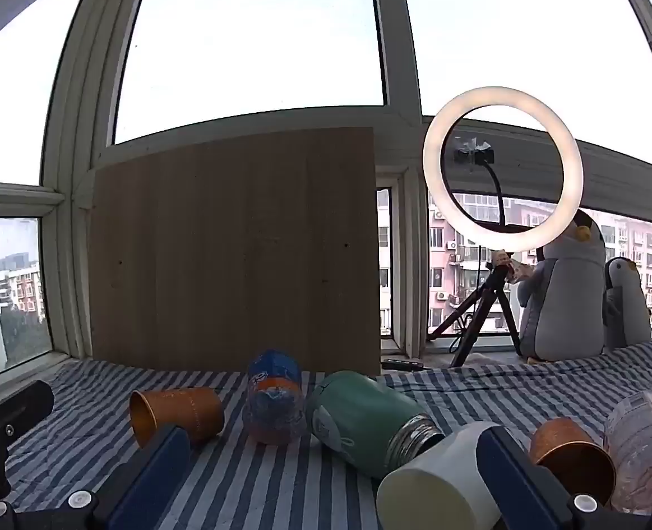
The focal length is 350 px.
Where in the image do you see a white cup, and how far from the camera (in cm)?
(441, 496), 14.7 cm

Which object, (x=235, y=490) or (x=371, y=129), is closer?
(x=235, y=490)

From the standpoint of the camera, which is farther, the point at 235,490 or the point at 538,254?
the point at 538,254

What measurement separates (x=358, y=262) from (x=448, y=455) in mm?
384

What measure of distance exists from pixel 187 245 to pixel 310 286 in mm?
224

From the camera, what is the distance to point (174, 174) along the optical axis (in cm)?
57.0

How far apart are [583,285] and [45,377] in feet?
3.400

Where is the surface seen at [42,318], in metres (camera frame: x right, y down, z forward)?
(-0.637, 0.085, 0.576)

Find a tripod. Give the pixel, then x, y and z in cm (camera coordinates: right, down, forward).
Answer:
[493, 278], at (27.3, 1.4, 51.9)

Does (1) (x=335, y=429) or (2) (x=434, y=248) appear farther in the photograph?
(2) (x=434, y=248)

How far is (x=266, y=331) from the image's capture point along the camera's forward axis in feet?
1.761

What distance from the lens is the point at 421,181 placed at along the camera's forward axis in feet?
1.928

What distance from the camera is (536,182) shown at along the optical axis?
0.546 metres

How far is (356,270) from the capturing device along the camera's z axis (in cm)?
53.5

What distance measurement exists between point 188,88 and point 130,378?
22.68 inches

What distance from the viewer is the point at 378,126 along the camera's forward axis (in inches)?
22.65

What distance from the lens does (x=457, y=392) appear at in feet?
1.338

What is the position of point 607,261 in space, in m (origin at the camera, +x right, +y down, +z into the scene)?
(0.629, -0.042, 0.590)

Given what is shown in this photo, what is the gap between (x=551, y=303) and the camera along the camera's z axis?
0.520m
